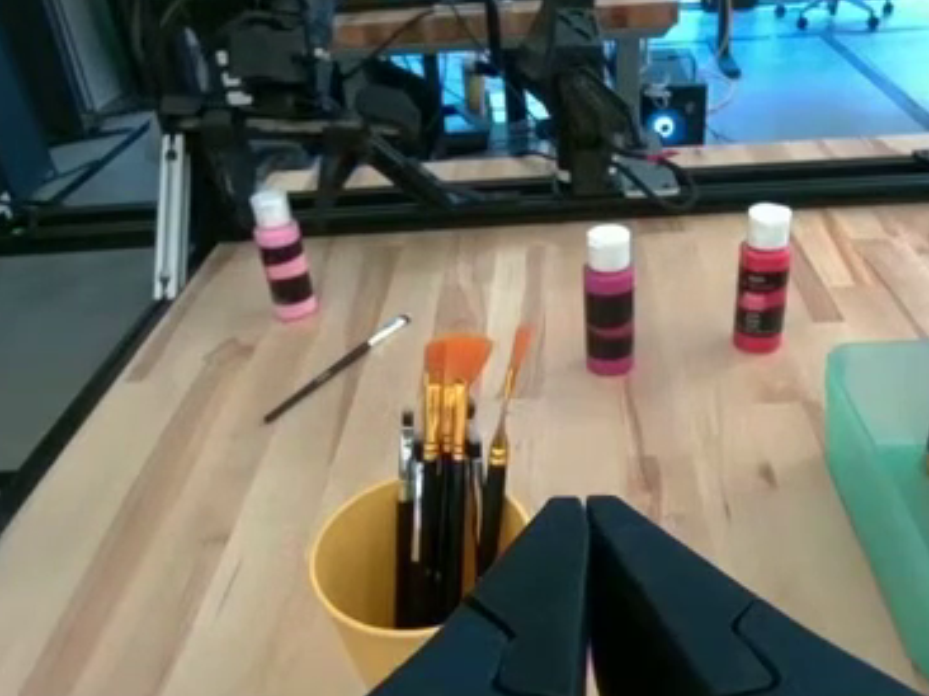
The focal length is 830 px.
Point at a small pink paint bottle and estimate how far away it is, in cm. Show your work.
Pixel: (280, 242)
Opposite edges: (264, 188), (299, 316)
Size in the image = sqrt((299 - 264)^2 + (316 - 188)^2) = 133 px
Real size: about 10.1 cm
Depth = focal length * real size / size in the image = 830 * 10.1 / 133 = 63.0 cm
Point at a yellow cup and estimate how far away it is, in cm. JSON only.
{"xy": [354, 547], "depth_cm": 32.2}
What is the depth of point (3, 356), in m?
2.30
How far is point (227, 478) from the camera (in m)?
0.50
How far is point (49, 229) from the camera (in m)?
0.81
